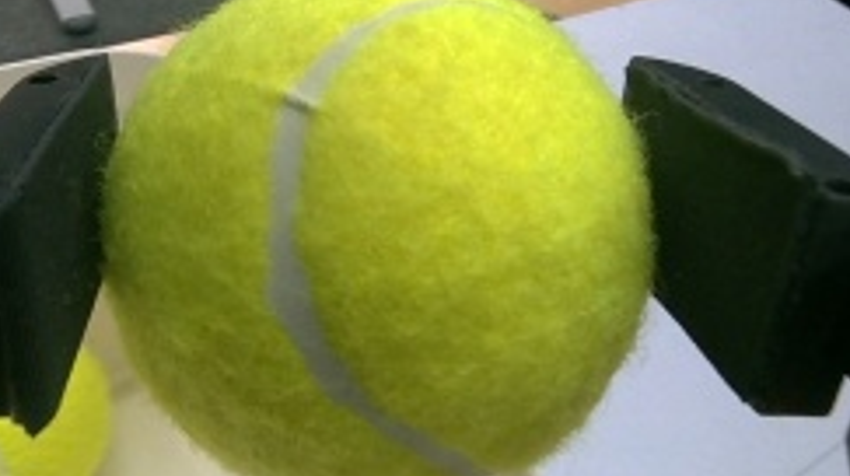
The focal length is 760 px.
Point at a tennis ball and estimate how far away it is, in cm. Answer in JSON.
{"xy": [376, 232], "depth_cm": 7.5}
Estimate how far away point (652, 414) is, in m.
0.32
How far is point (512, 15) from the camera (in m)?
0.09
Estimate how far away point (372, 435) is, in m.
0.08
